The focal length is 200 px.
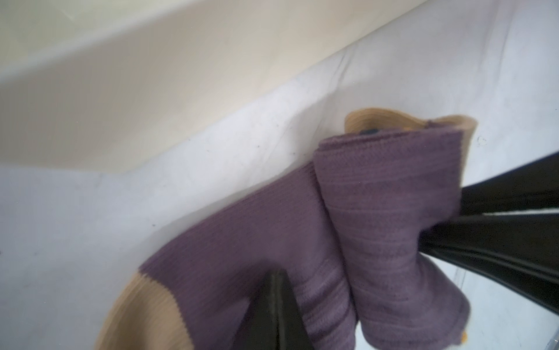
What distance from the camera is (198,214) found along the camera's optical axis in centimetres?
9.1

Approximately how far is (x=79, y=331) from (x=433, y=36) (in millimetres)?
255

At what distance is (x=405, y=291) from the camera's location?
0.255ft

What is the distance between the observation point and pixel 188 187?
0.09 metres

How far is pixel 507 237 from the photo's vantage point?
0.06 m

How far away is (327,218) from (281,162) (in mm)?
36

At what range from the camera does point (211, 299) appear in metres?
0.08

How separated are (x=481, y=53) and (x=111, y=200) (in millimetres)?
269

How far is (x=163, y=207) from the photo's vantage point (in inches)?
3.44

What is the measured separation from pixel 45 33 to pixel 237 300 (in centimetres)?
12.8

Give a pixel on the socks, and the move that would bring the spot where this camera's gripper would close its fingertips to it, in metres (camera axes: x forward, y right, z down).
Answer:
[378,212], offset (-0.019, 0.040, -0.036)

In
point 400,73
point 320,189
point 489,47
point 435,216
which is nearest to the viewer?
point 435,216

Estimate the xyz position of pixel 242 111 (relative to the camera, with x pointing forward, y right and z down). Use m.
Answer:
(0.099, -0.018, -0.028)

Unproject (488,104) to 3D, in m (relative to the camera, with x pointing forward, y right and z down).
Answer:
(0.159, 0.172, -0.050)

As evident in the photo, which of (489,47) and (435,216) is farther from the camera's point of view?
(489,47)

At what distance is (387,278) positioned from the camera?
0.08 m

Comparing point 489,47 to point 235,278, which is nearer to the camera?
point 235,278

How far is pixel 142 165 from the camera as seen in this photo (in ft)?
0.28
